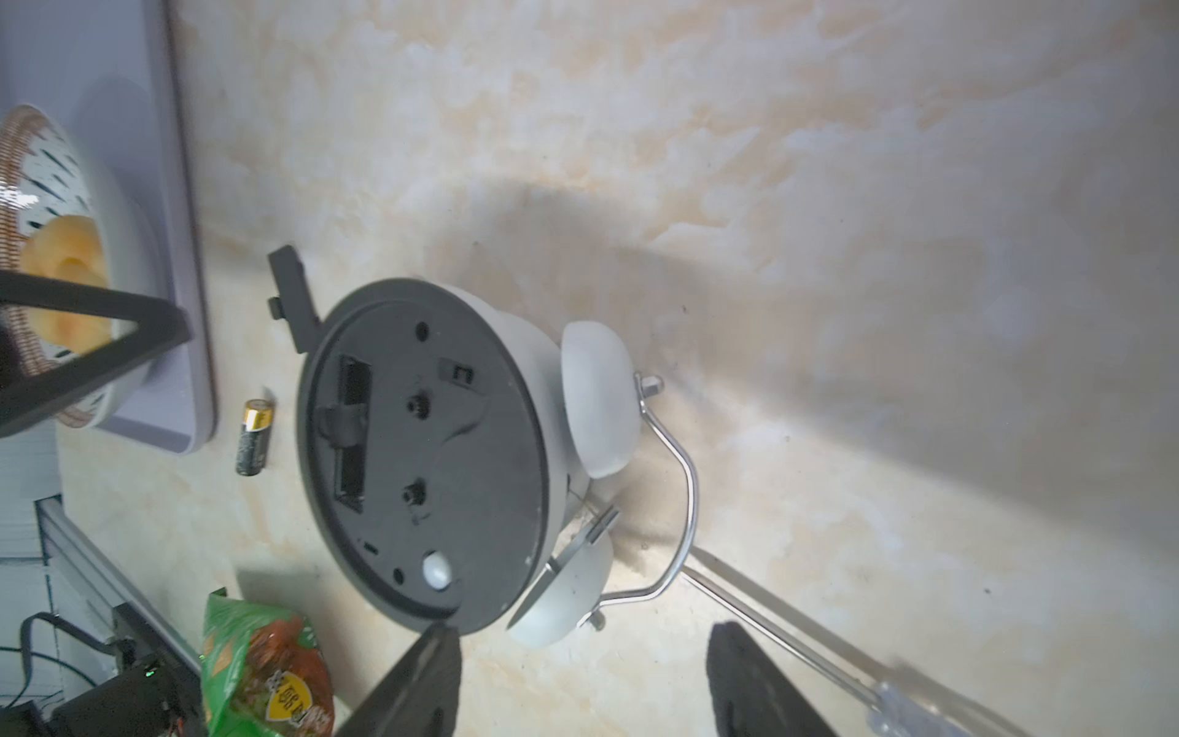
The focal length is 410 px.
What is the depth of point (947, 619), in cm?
12.6
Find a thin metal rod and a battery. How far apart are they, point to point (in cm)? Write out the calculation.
Thin metal rod: at (697, 579), depth: about 15.8 cm
Battery: at (260, 410), depth: about 26.3 cm
Difference in the image plane: about 25.6 cm
Depth difference = 26.3 - 15.8 = 10.5 cm
Distance = sqrt(difference in the image plane^2 + depth difference^2) = sqrt(25.6^2 + 10.5^2) = 27.7 cm
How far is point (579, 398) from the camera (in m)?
0.115
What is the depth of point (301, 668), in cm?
26.1
